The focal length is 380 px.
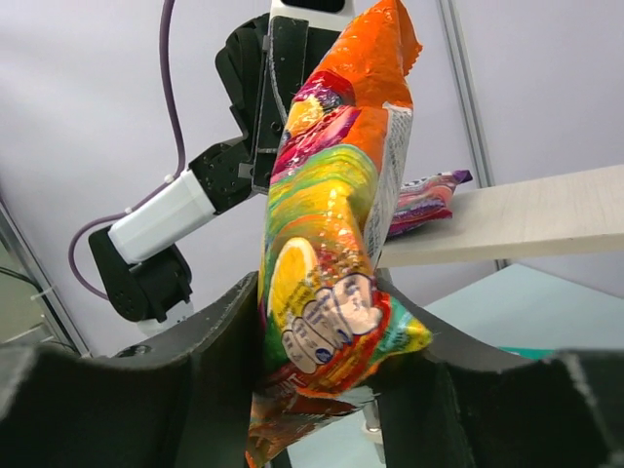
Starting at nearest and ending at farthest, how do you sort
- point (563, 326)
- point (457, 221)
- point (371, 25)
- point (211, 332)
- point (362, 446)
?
point (211, 332)
point (371, 25)
point (457, 221)
point (362, 446)
point (563, 326)

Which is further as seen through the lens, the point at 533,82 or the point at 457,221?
the point at 533,82

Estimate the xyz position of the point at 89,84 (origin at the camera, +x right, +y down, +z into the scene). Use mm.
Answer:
(-443, -296, 735)

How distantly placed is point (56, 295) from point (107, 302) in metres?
0.10

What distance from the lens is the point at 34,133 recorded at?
728 mm

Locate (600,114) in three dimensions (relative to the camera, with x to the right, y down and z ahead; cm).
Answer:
(48.6, -20.8, 64.5)

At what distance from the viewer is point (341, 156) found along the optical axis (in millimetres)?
100

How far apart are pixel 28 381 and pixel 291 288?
5.9 cm

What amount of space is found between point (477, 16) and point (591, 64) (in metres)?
0.28

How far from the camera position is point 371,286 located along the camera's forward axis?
0.268 ft

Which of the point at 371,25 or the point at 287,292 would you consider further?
the point at 371,25

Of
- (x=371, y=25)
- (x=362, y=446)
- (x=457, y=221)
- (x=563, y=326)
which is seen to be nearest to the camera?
(x=371, y=25)

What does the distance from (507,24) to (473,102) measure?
0.611 ft

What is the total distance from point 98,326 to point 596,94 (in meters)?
1.05

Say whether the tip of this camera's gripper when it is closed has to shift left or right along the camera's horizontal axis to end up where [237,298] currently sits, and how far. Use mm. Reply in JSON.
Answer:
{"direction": "left", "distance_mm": 22}

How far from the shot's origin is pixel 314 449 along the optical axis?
646 mm

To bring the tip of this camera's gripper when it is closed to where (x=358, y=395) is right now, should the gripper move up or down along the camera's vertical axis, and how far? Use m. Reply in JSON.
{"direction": "down", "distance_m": 0.020}

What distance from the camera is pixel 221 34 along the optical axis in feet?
2.55

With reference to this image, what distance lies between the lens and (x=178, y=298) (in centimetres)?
51.0

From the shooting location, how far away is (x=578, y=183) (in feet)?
1.39

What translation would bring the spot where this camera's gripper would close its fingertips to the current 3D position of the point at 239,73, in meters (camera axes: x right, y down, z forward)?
(-0.060, -0.147, 0.154)

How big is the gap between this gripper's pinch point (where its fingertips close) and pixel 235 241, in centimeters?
72.2

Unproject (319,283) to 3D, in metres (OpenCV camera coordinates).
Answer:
(0.001, 0.010, 0.083)

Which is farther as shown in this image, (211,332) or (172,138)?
(172,138)

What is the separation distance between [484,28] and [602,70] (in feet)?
0.92

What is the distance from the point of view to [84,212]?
2.532ft

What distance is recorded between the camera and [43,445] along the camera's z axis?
0.03 meters
